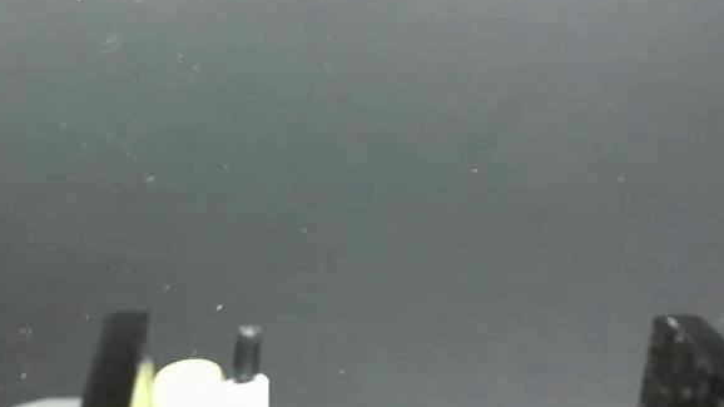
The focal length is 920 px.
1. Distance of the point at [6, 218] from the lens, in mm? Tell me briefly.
The z-distance from the camera to the point at [6, 218] is 305 mm.
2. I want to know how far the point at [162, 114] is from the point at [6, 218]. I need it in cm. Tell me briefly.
The distance of the point at [162, 114] from the point at [6, 218] is about 6.8 cm.
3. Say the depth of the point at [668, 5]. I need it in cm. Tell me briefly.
The point at [668, 5] sits 36.5 cm from the camera.
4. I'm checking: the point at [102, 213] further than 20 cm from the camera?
Yes
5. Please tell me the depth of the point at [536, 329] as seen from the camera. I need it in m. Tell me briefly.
The z-distance from the camera to the point at [536, 329] is 0.288 m.
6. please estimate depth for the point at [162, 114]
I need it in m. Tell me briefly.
Looking through the camera, the point at [162, 114] is about 0.332 m away.
